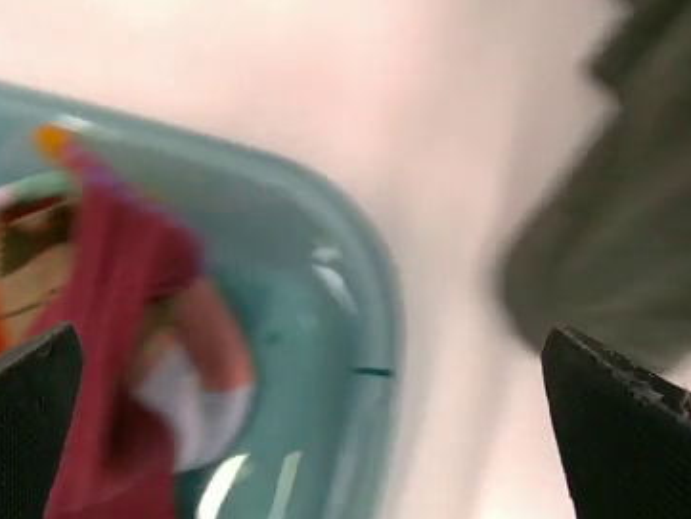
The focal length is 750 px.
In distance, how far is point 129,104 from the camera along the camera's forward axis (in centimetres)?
42.6

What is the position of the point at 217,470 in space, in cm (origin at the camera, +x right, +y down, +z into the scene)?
(-6.1, 10.0, 35.7)

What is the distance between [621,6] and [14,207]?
1.131 ft

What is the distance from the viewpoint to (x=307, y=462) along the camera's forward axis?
1.173 feet

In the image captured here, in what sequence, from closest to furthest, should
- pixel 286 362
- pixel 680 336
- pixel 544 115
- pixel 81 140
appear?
pixel 680 336, pixel 81 140, pixel 286 362, pixel 544 115

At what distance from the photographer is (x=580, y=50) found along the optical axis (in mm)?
424

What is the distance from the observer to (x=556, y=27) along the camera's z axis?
0.43 meters

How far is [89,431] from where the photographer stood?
262mm

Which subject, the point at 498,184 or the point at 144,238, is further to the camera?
the point at 498,184

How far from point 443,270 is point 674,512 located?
29.3 cm

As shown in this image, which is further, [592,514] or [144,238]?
[144,238]

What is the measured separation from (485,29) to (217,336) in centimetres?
23.3

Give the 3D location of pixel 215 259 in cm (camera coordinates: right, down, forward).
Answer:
(-6.4, 0.0, 36.7)

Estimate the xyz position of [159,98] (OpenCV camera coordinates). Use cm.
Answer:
(-10.7, -9.3, 42.7)

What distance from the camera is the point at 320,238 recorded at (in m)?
0.31

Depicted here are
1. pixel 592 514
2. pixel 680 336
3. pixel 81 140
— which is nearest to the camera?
pixel 592 514

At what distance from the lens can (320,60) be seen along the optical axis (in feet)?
1.41

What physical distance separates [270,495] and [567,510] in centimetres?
13.8

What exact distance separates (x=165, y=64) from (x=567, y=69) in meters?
0.23

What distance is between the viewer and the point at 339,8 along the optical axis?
44.1cm

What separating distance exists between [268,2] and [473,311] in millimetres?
220

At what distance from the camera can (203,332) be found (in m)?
0.36
